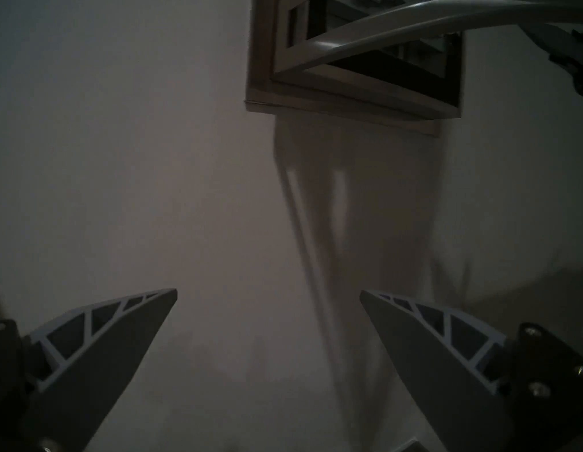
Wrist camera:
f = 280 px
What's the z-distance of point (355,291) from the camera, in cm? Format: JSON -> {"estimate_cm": 44.4}
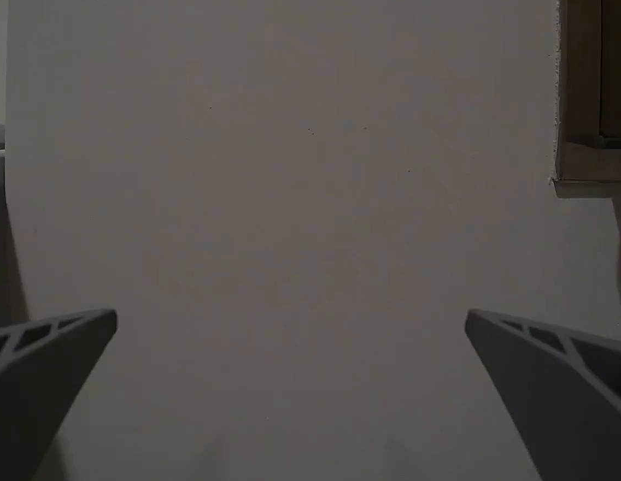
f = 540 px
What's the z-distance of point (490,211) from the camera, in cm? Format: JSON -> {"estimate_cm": 28.1}
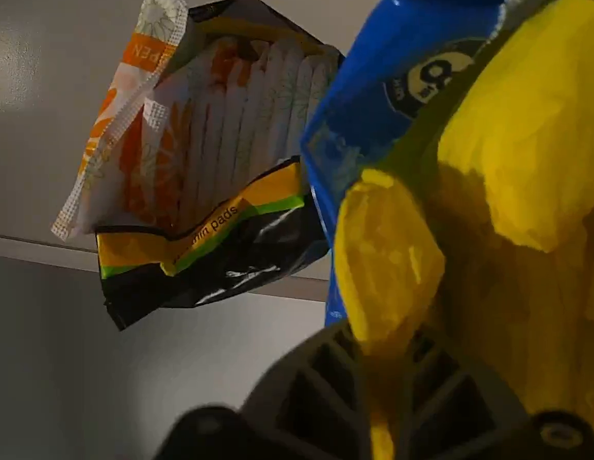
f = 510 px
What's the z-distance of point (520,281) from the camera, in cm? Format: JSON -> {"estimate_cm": 10.5}
